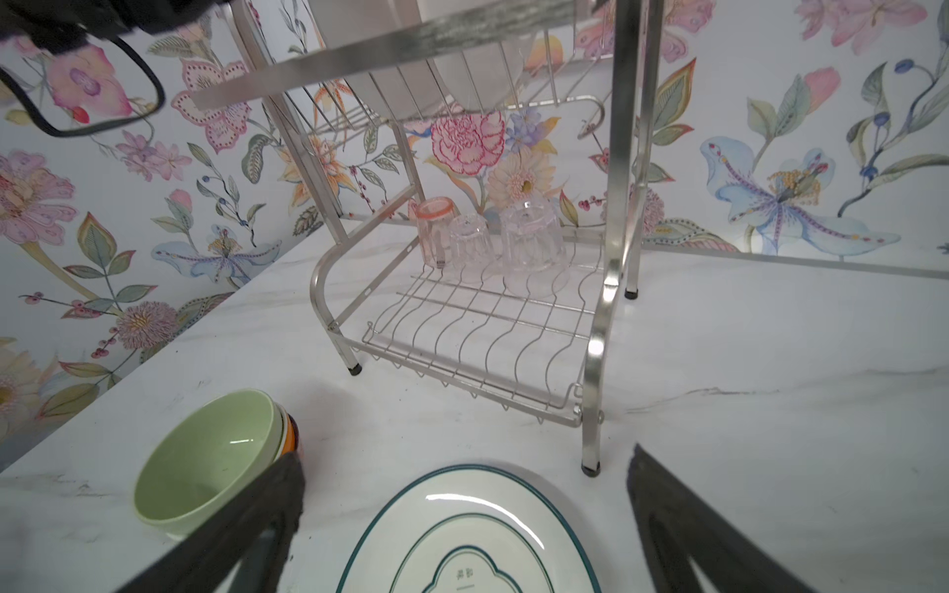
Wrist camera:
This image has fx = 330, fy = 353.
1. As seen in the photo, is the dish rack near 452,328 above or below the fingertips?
above
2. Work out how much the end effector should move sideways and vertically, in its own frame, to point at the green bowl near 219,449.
left by 24.5 centimeters, down by 21.0 centimeters
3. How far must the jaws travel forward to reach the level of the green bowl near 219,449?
around 17.1 centimeters
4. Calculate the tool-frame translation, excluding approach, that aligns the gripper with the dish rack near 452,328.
left by 0.8 centimeters, down by 18.3 centimeters
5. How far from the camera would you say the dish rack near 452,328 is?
around 47.5 centimeters
